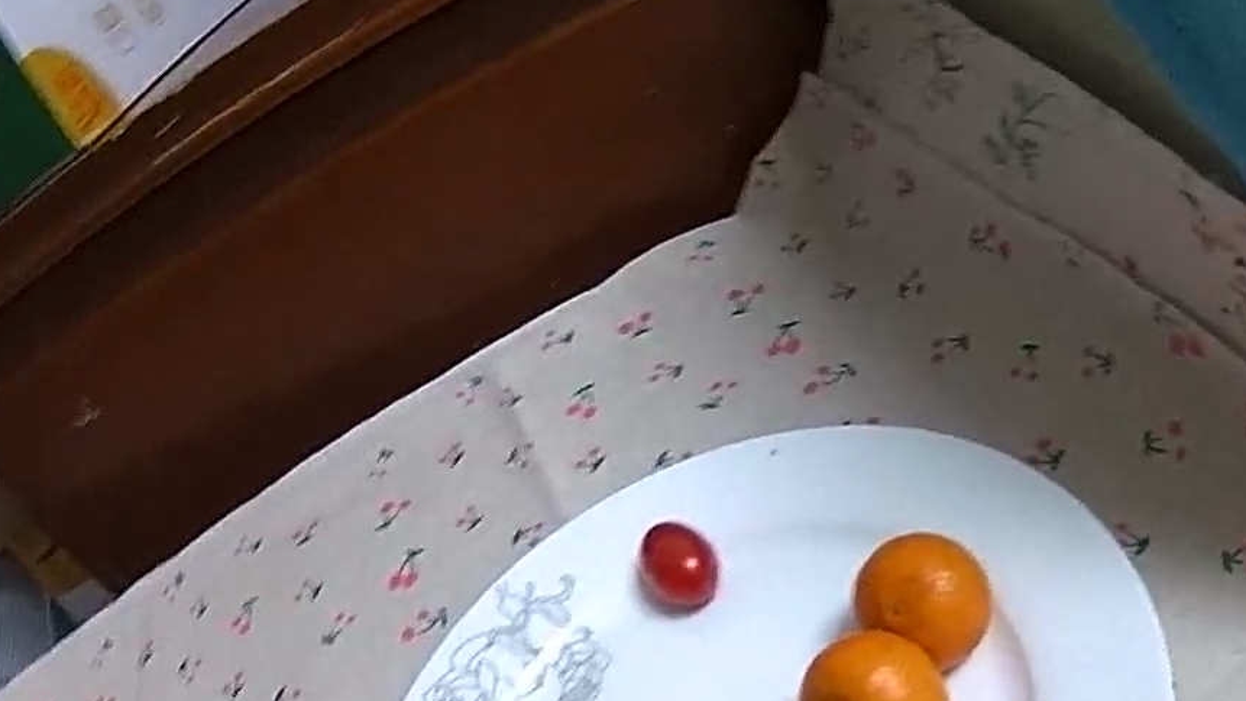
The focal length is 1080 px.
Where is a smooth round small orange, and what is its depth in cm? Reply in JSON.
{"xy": [922, 585], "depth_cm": 23.1}
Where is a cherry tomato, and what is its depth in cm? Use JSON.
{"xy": [673, 559], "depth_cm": 28.6}
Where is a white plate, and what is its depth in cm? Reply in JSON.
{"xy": [1067, 697], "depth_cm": 21.9}
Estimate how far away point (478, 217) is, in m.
0.425
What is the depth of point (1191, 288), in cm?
24.1
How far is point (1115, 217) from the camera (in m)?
0.258
